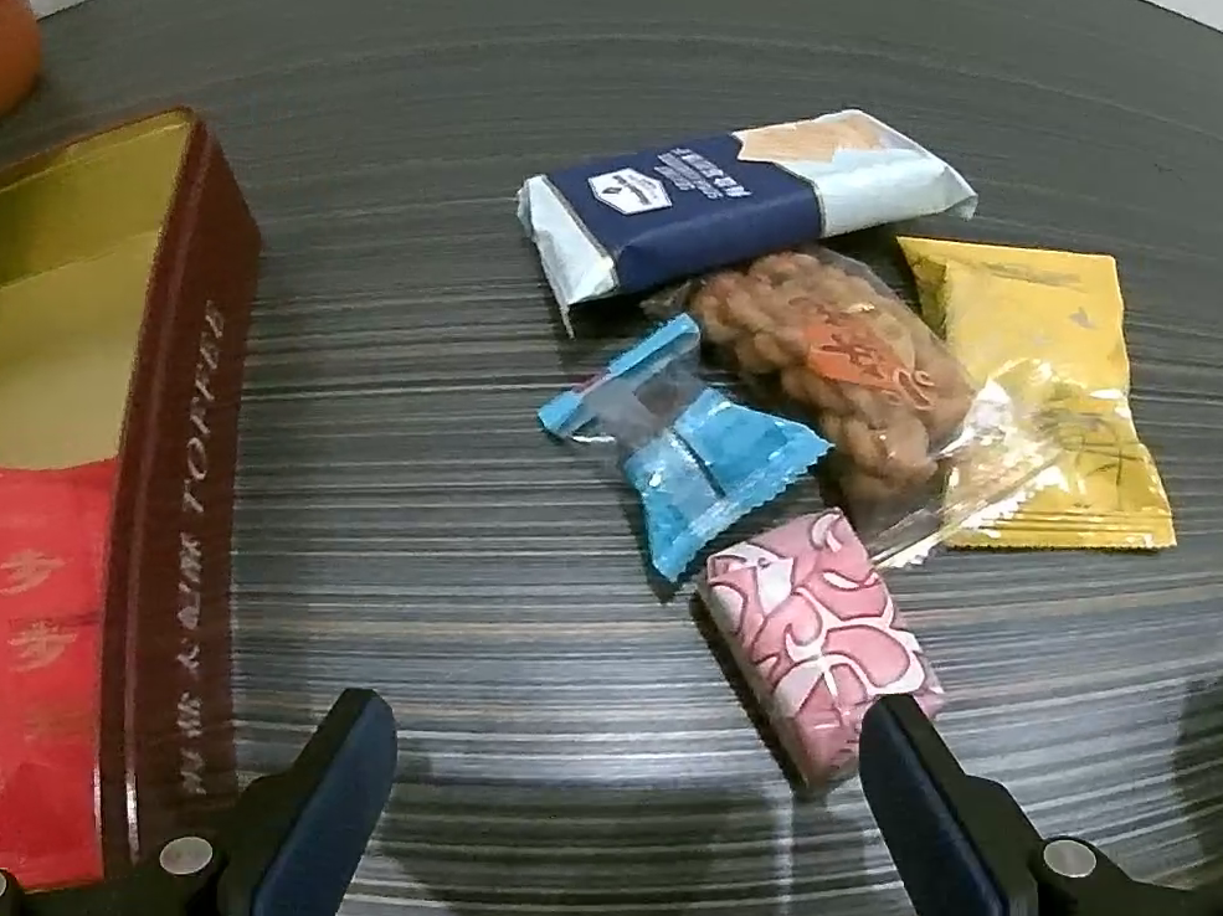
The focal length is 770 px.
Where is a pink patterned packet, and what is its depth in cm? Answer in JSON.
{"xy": [815, 638], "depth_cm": 14.0}
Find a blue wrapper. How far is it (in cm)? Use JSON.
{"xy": [697, 452], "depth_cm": 15.8}
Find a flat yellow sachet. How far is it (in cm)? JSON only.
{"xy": [1044, 390], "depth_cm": 17.5}
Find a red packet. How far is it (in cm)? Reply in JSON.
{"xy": [14, 613], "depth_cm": 12.6}
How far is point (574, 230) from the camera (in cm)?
18.7
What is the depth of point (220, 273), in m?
0.182
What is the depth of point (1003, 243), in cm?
22.0
